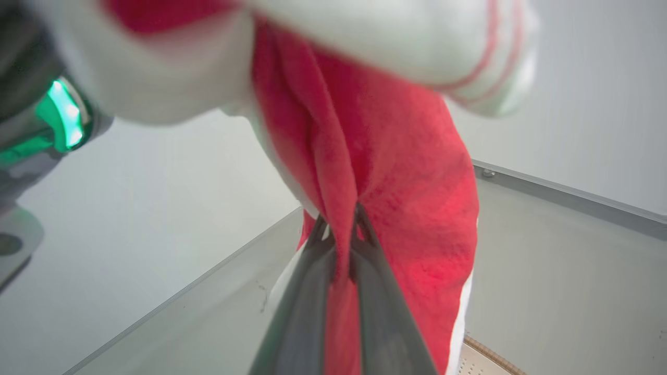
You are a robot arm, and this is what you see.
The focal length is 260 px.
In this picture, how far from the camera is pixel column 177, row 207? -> The distance from the camera to pixel column 177, row 207 is 22.3 in.
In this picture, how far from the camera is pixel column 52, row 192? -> The distance from the camera to pixel column 52, row 192 is 15.0 in.
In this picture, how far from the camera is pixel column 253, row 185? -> The distance from the camera to pixel column 253, row 185 is 26.6 in.
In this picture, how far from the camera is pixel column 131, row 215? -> The distance from the camera to pixel column 131, row 215 is 20.2 in.
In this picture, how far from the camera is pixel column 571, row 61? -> The distance from the camera to pixel column 571, row 61 is 19.8 in.
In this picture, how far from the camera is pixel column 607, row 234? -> The distance from the camera to pixel column 607, row 234 is 24.0 in.
